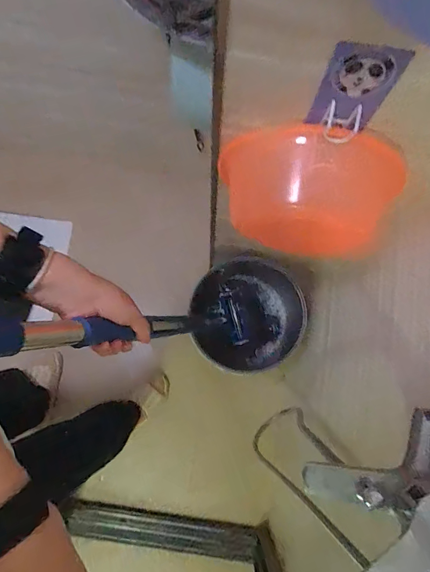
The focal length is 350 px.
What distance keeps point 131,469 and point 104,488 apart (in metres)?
0.104

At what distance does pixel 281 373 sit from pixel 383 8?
1.143m

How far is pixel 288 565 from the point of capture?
1023 millimetres

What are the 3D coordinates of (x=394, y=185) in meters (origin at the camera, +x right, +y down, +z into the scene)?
(0.239, -0.134, 0.471)

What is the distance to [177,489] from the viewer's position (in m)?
1.224

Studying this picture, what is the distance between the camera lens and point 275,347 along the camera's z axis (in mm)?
1118

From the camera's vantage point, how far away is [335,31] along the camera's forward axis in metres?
0.299

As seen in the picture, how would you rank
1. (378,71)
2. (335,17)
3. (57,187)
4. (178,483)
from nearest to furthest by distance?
1. (335,17)
2. (378,71)
3. (178,483)
4. (57,187)

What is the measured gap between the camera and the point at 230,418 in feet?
4.323

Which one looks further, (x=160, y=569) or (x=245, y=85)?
(x=160, y=569)

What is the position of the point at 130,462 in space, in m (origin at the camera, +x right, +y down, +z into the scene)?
(-0.303, 0.638, 1.272)

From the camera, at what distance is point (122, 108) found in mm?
1157

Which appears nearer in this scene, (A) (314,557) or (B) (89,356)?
(A) (314,557)

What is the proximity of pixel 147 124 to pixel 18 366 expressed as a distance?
939 millimetres

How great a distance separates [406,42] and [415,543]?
42.1cm

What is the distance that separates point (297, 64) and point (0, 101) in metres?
1.258

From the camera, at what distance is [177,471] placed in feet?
4.127

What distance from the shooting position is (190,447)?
1295 millimetres

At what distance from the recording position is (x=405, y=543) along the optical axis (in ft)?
0.940

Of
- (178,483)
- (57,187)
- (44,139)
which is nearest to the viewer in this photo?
(178,483)

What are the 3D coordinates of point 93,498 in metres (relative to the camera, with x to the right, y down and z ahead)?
(-0.414, 0.725, 1.201)

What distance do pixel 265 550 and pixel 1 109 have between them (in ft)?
5.653

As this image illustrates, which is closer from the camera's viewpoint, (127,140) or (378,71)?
(378,71)
